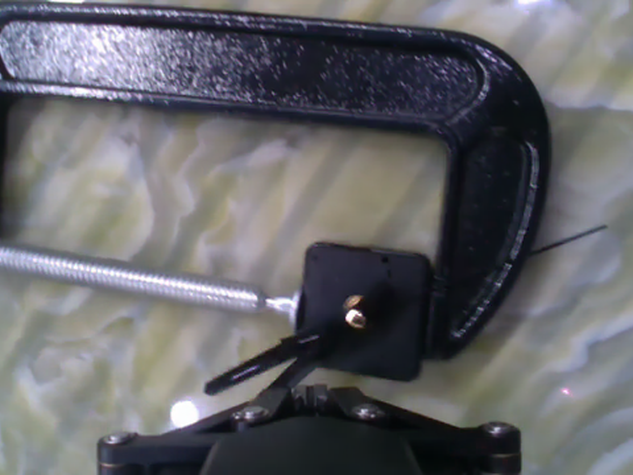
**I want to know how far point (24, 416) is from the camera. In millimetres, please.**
roughly 310 mm

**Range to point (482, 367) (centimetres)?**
roughly 26.7 cm

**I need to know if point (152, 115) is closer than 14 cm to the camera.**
no

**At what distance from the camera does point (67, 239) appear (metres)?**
roughly 0.296 m

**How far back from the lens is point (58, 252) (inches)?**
roughly 11.1 in

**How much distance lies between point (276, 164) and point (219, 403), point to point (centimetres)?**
roughly 11.9 cm

